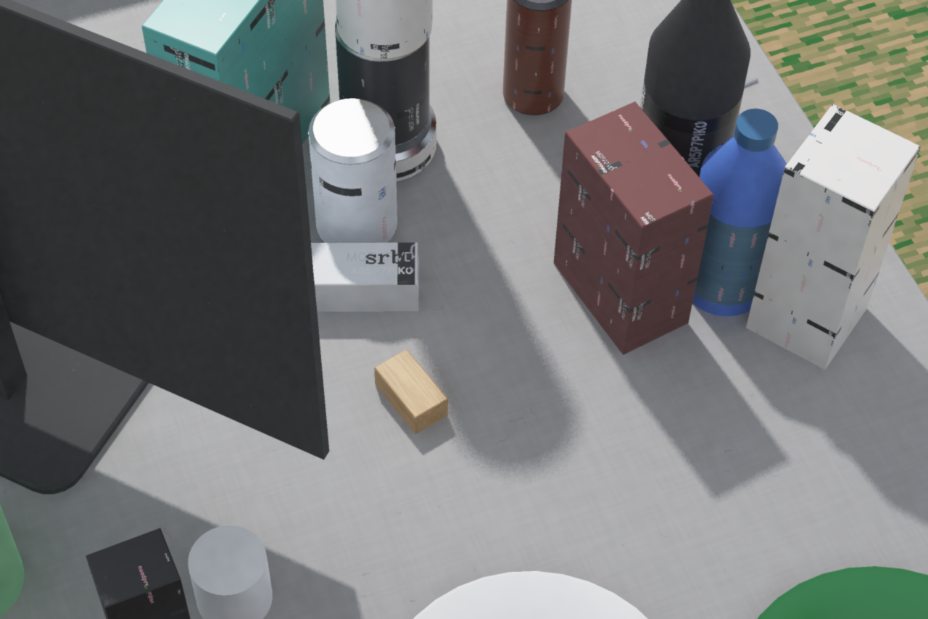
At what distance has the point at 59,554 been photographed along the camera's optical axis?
1.325m

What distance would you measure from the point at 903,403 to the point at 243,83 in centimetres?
56.1

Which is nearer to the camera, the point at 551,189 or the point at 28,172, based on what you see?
the point at 28,172

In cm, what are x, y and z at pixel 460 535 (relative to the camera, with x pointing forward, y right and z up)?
(133.9, -0.3, -16.4)

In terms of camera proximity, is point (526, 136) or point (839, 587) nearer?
point (839, 587)

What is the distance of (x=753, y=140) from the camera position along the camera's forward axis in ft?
4.306

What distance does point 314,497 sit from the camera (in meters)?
1.356

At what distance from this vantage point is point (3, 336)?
1345 mm

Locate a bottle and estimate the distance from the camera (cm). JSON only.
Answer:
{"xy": [739, 213], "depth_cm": 135.1}

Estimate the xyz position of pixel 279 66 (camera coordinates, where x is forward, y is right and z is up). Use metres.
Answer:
(1.445, -0.145, 0.191)

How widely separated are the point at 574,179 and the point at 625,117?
59 mm

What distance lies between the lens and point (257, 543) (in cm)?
126.9

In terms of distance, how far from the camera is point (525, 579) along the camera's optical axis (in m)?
1.300

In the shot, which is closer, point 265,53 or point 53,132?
point 53,132

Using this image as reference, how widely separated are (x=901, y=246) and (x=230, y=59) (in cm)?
125.9

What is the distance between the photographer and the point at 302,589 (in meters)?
1.312

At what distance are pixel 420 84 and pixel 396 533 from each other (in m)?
0.364

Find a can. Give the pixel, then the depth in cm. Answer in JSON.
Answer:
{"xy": [354, 172], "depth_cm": 139.7}

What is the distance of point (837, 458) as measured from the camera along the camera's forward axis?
4.532 ft
